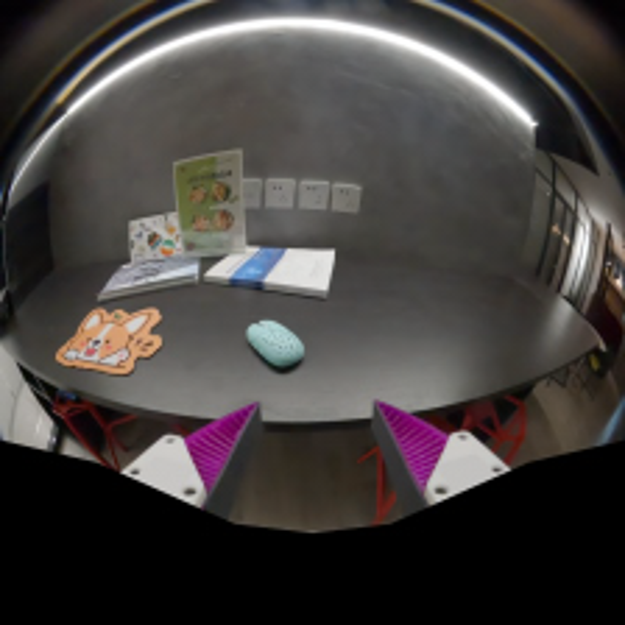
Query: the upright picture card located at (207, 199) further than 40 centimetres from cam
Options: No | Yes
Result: Yes
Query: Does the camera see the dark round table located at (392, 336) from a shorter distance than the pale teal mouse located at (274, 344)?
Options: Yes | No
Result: No
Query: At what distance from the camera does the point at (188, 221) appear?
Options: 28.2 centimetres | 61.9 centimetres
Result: 61.9 centimetres
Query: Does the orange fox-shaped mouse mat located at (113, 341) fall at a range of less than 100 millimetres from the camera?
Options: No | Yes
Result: No
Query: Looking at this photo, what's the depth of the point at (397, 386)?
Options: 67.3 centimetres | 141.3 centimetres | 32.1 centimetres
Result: 32.1 centimetres
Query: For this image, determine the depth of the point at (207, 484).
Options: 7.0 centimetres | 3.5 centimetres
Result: 7.0 centimetres
